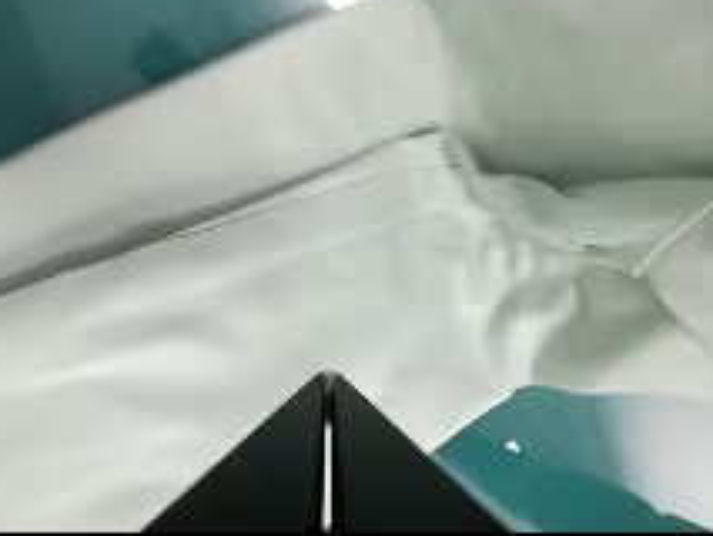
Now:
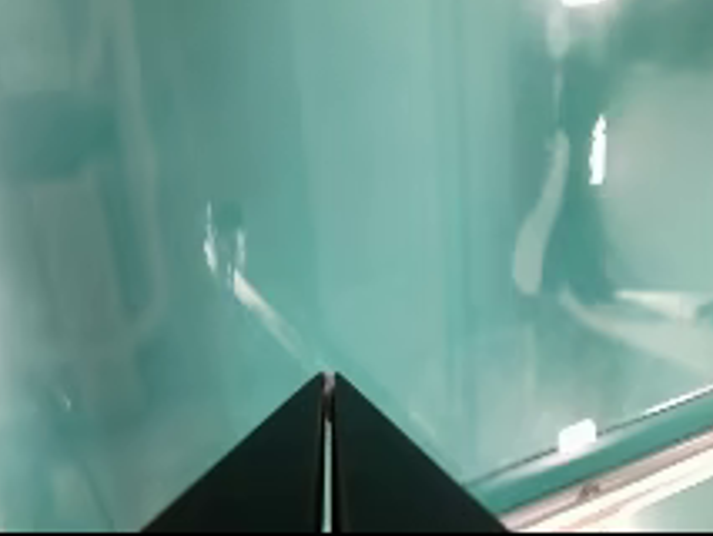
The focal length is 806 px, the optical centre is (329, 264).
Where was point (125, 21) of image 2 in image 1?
out of view
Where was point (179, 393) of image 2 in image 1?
out of view
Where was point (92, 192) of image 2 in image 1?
out of view
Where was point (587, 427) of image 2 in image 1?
out of view
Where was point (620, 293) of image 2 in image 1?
out of view
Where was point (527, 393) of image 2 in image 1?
out of view
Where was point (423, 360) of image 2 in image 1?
out of view
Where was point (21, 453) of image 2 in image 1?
out of view
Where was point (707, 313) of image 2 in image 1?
out of view
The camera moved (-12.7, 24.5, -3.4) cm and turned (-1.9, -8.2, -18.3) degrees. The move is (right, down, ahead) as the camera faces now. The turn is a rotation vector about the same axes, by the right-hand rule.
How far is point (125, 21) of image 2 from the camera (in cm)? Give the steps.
Same point in image 1: out of view, so can't triangulate
Depth ≈ 30.2 cm
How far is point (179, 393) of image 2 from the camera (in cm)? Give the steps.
Same point in image 1: out of view, so can't triangulate
Depth ≈ 36.0 cm
